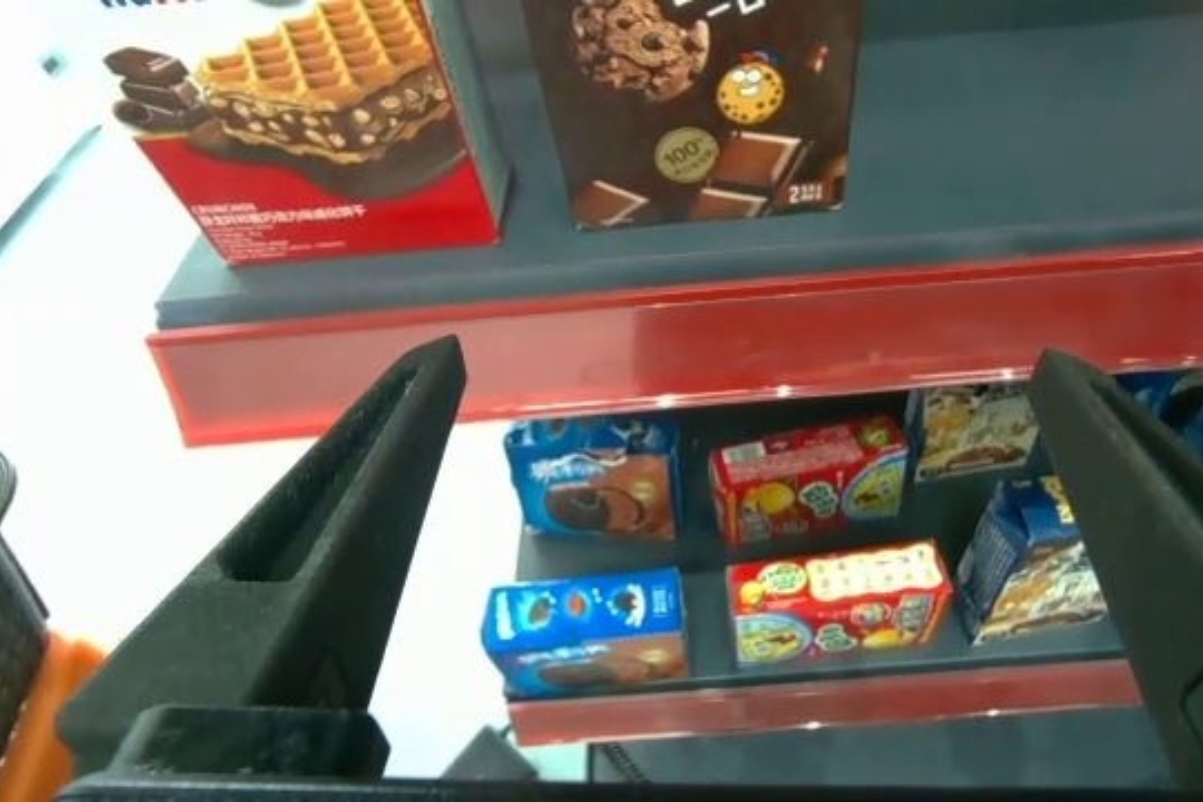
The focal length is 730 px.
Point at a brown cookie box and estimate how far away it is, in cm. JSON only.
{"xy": [700, 101], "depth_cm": 19.0}
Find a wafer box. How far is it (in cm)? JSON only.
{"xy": [310, 112], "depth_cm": 18.6}
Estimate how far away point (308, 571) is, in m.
0.080
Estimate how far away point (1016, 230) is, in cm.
21.6
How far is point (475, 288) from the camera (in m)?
0.212
